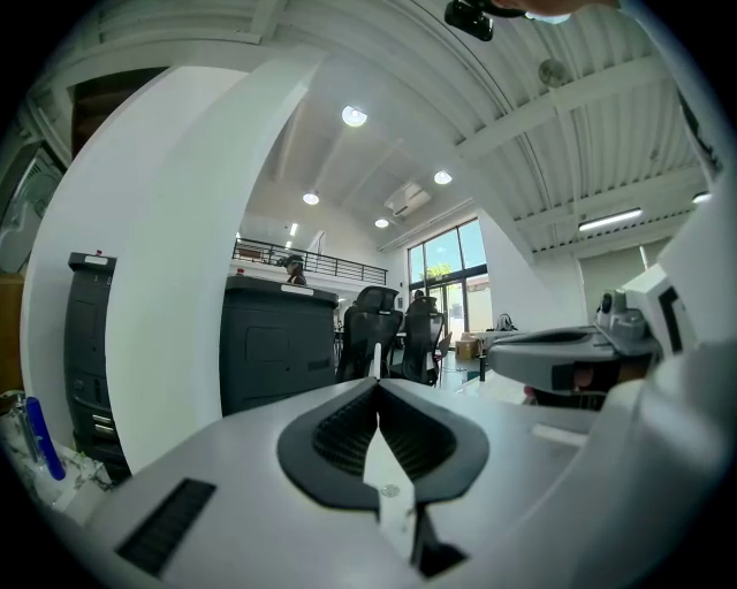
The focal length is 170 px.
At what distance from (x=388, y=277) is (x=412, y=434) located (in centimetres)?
741.9

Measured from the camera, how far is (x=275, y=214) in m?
5.16

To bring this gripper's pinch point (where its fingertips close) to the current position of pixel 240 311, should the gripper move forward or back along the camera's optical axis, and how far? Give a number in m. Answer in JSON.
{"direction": "forward", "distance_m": 0.408}

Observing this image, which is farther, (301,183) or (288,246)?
(288,246)

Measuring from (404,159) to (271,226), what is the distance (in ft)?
15.37

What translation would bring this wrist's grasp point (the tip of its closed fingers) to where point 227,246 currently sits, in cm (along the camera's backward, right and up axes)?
(-30.4, -42.4, 19.1)

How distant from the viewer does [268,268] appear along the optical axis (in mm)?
5117

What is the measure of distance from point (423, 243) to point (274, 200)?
568.1 centimetres

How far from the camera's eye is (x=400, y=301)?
268.05 inches

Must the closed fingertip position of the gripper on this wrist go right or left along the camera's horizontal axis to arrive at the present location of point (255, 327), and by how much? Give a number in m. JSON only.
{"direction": "left", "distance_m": 0.413}

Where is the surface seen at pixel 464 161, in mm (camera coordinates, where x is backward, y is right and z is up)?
(-1414, 973, 1371)

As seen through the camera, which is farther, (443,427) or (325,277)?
(325,277)

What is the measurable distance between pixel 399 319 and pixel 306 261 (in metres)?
5.42

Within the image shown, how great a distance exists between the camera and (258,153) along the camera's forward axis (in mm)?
425

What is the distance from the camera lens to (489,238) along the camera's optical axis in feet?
13.84

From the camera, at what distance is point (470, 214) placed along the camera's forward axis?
187.33 inches

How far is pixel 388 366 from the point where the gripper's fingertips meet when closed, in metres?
1.38

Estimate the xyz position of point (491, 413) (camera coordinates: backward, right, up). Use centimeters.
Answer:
(-4.9, 4.5, -4.5)

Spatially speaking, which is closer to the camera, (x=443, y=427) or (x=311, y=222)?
(x=443, y=427)

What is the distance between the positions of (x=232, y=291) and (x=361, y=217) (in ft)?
22.61

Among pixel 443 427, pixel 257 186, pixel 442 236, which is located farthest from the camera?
pixel 442 236

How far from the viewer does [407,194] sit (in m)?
5.11

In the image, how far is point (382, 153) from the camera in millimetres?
3908

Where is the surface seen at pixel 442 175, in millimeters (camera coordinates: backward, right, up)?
(-4132, 2028, 3333)

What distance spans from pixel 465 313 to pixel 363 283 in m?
3.76

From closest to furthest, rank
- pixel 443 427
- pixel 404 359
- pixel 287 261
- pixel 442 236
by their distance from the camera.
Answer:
pixel 443 427
pixel 404 359
pixel 287 261
pixel 442 236

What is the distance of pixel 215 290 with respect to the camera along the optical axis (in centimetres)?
36.8
